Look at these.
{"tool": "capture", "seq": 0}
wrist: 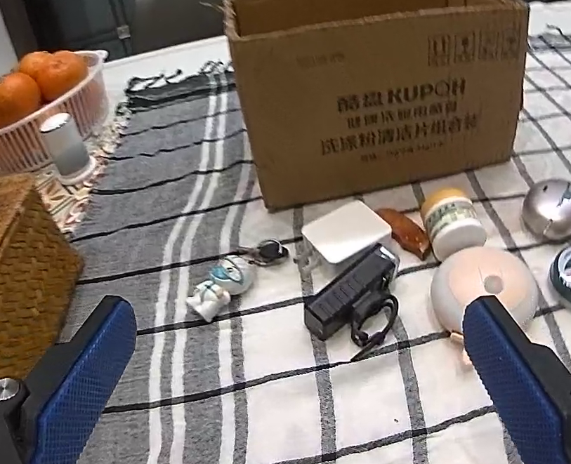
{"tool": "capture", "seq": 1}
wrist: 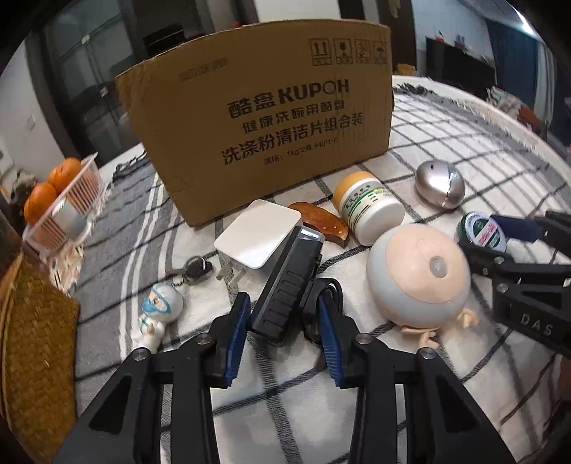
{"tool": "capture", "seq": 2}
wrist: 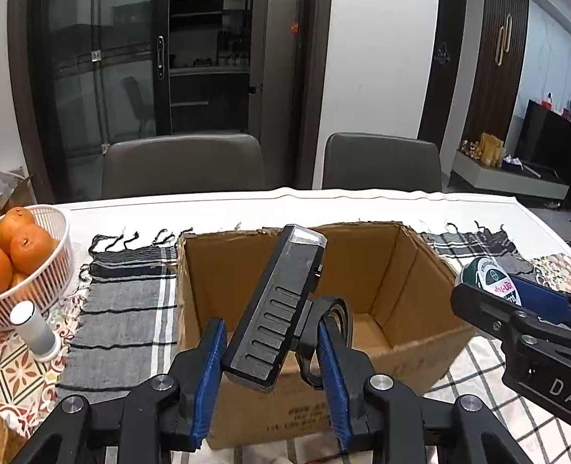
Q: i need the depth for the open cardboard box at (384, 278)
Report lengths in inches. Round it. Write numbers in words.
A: Fourteen inches
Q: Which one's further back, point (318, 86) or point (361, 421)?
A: Point (318, 86)
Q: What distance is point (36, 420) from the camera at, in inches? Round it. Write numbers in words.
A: Eight inches
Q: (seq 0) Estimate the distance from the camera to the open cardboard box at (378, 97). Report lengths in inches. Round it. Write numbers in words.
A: Twelve inches
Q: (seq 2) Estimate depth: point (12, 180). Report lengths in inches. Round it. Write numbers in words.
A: Forty-three inches
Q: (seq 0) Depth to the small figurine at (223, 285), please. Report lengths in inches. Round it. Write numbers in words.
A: Eleven inches
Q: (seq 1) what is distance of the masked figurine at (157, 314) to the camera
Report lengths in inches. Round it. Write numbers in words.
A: Five inches
